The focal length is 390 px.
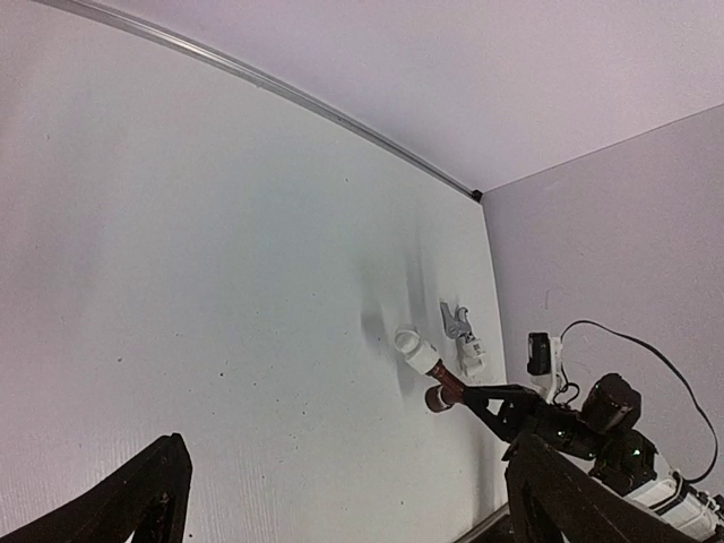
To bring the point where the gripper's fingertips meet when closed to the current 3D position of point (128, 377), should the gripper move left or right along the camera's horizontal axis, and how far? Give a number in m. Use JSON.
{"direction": "left", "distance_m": 0.198}

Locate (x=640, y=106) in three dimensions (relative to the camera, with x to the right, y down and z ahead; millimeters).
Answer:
(581, -318, 579)

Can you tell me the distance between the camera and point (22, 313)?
235 mm

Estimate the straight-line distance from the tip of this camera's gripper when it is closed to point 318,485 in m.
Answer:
0.366

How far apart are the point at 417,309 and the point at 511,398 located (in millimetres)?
225

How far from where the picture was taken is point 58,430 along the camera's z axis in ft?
0.761

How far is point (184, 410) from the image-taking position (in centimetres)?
32.0

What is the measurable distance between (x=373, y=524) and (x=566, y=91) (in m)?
0.754

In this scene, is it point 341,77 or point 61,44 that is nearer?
point 61,44

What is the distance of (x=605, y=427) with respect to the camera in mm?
361

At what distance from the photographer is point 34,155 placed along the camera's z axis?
0.865ft

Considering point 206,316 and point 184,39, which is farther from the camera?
point 184,39

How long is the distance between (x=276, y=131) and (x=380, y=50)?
0.193 metres

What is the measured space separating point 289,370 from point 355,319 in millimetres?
128

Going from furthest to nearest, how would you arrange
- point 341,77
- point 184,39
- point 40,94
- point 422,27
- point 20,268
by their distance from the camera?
point 341,77 → point 422,27 → point 184,39 → point 40,94 → point 20,268

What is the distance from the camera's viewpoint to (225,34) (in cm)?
43.9

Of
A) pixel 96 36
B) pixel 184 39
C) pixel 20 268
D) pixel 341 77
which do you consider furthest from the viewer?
pixel 341 77

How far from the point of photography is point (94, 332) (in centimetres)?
27.9

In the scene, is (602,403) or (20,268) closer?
(20,268)

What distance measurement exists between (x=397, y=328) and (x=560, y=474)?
49.7 centimetres

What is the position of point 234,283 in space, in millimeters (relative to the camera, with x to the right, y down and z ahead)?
(-124, 19, 394)

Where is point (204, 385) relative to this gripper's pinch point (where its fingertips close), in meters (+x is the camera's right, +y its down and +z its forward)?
(-0.143, 0.064, 0.247)

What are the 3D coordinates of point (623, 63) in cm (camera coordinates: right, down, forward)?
(46.3, -34.2, 48.1)

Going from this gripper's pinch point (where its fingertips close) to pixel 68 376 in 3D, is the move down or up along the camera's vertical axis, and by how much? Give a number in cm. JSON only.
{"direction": "down", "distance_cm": 4.1}

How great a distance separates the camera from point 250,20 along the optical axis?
42.4 cm

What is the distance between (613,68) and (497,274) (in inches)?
21.07

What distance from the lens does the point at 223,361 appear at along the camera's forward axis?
0.362 metres
